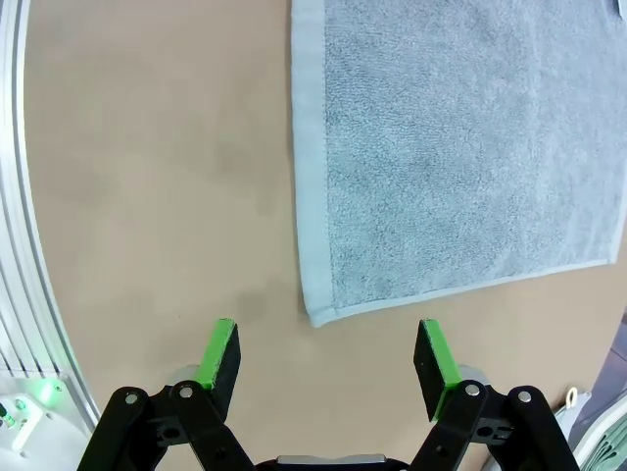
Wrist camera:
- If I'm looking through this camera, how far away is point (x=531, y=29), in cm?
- 18.9 centimetres
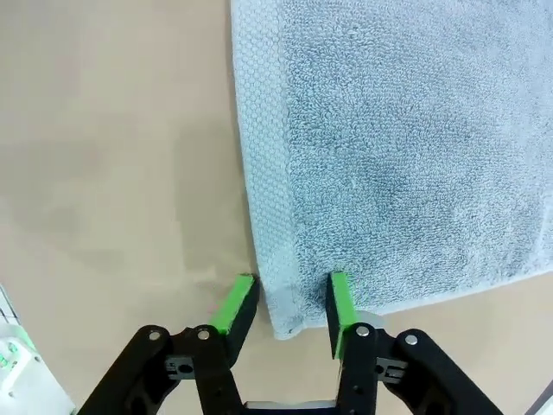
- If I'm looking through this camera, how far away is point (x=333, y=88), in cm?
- 11.6 centimetres
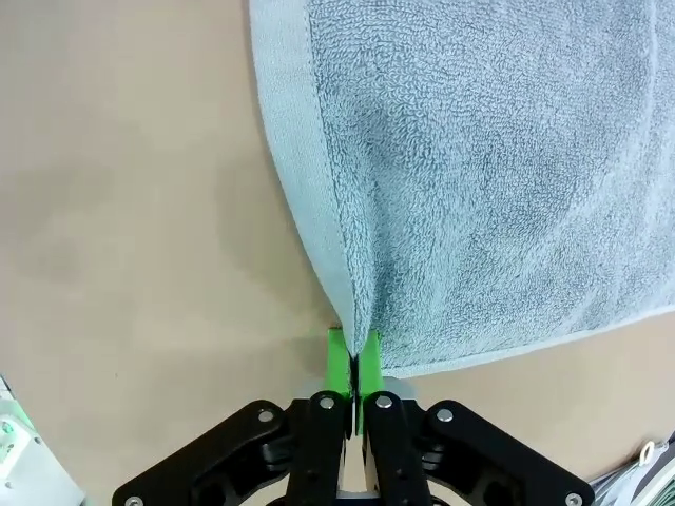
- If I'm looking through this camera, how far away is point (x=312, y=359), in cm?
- 15.7 centimetres
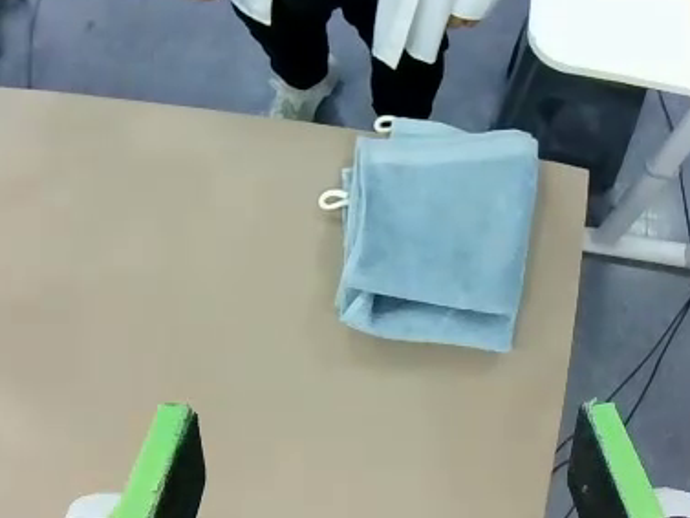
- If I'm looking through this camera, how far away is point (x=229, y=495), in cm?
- 59.6 centimetres
